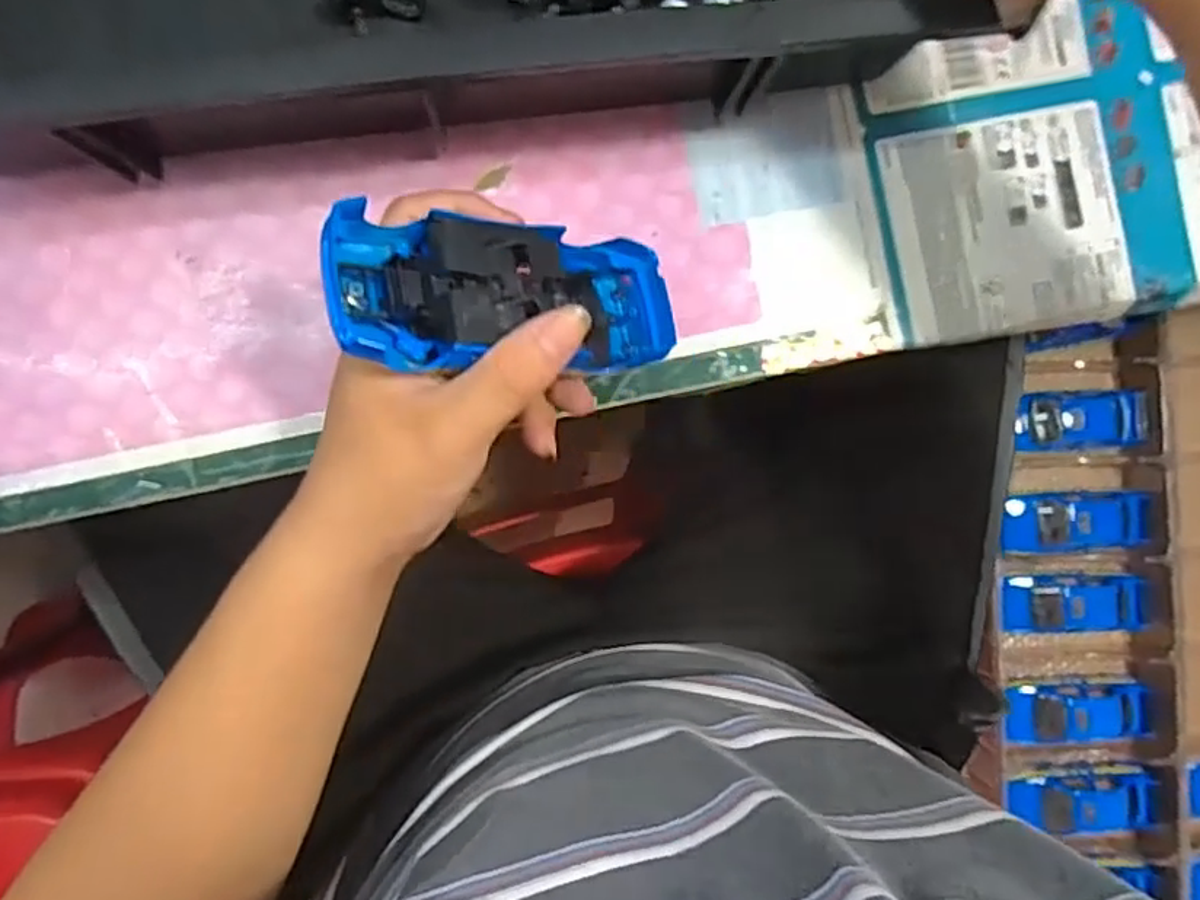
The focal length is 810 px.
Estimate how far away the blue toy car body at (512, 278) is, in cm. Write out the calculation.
Edges: (320, 275), (674, 327)
Real size ≈ 12.9 cm
Size in the image = √((674 − 320)² + (327 − 275)²) = 358 px
Distance = focal length × real size ÷ size in the image = 810 × 12.9 ÷ 358 = 29.2 cm
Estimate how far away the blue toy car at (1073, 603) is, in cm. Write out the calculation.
Edges: (1000, 603), (1147, 603)
Real size ≈ 11.9 cm
Size in the image = 1147 − 1000 = 147 px
Distance = focal length × real size ÷ size in the image = 810 × 11.9 ÷ 147 = 65.6 cm
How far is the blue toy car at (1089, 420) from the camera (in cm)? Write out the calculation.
Edges: (1014, 424), (1148, 419)
Real size ≈ 10.9 cm
Size in the image = √((1148 − 1014)² + (424 − 419)²) = 134 px
Distance = focal length × real size ÷ size in the image = 810 × 10.9 ÷ 134 = 65.9 cm
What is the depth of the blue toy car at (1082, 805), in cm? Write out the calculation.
Edges: (1006, 807), (1157, 797)
Real size ≈ 12.1 cm
Size in the image = √((1157 − 1006)² + (807 − 797)²) = 151 px
Distance = focal length × real size ÷ size in the image = 810 × 12.1 ÷ 151 = 64.9 cm
